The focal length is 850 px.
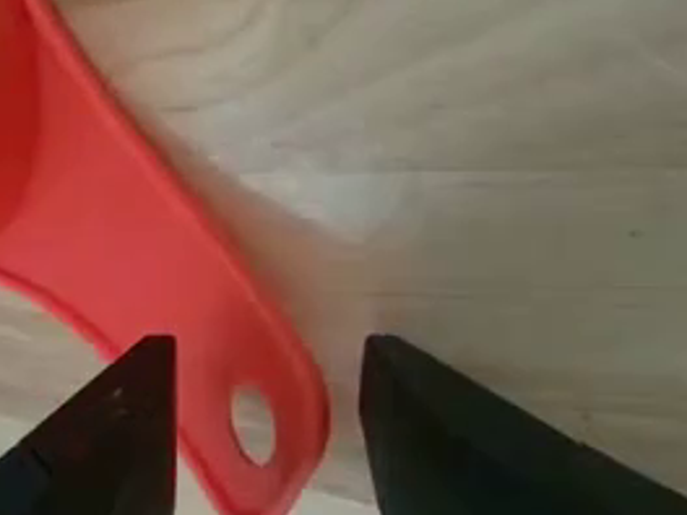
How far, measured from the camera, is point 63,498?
0.203 feet

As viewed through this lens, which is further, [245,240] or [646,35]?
[245,240]

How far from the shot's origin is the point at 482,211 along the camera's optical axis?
4.03 inches

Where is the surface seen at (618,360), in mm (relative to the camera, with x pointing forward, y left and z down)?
(101, -30, 11)

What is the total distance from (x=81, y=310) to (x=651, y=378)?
84mm

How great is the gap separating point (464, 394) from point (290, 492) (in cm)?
4.4

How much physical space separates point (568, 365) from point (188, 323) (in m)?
0.053

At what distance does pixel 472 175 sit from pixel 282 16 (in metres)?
0.031

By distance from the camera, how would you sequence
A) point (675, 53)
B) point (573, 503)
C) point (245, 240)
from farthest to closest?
point (245, 240)
point (675, 53)
point (573, 503)

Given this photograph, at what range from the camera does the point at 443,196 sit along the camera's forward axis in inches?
4.09

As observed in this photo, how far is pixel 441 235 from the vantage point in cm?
10.6

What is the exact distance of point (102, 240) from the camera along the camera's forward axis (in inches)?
5.04

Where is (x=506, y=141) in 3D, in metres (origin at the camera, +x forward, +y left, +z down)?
(0.099, -0.018, -0.013)

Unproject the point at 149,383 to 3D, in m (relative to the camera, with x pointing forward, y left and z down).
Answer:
(0.087, 0.020, 0.013)

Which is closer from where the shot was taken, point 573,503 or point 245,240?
point 573,503

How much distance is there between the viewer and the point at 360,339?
11.5cm

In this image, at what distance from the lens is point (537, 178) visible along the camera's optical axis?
0.323 feet

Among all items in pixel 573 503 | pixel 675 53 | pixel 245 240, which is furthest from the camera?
pixel 245 240

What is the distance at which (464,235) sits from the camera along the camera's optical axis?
0.342 feet

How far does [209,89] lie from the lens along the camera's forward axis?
11.4cm

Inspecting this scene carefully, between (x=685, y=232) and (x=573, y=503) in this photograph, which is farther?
(x=685, y=232)
